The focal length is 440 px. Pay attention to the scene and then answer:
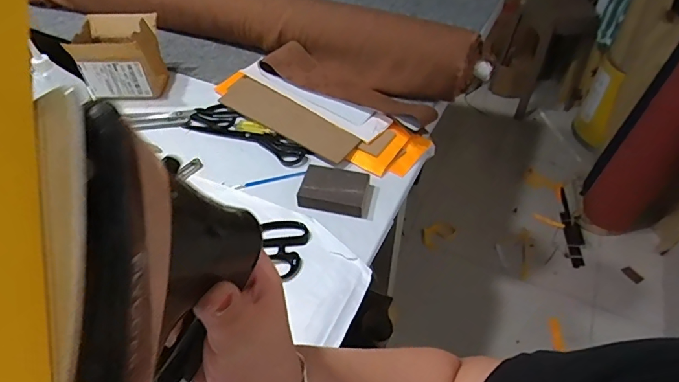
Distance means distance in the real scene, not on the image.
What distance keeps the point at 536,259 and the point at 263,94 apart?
1.057m

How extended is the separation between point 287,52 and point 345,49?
0.110m

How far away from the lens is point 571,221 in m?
1.553

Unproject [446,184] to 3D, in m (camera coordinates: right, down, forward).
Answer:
(0.386, -0.025, 1.582)

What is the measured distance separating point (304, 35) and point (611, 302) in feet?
3.975

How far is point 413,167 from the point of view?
71.3cm

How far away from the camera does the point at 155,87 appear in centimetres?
81.7

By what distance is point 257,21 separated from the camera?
871 millimetres

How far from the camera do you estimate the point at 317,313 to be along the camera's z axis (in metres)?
0.538

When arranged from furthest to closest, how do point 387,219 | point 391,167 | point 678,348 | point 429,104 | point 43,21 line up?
point 43,21
point 429,104
point 391,167
point 387,219
point 678,348

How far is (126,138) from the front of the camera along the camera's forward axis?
12.7 cm

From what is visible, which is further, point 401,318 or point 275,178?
point 401,318

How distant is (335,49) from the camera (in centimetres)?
82.9

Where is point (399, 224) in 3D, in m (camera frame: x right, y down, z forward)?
(0.122, 0.069, 0.885)

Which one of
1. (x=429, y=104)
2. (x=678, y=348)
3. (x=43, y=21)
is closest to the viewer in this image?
(x=678, y=348)

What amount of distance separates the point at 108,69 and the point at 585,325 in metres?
1.401

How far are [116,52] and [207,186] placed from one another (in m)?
0.315

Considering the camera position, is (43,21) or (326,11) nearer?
(326,11)

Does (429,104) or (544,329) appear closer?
(429,104)

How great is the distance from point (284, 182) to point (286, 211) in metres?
0.053

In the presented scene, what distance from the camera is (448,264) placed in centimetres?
144.1

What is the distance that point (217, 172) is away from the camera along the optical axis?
2.278 ft

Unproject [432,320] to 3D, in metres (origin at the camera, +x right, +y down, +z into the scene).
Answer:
(0.293, 0.410, 1.378)
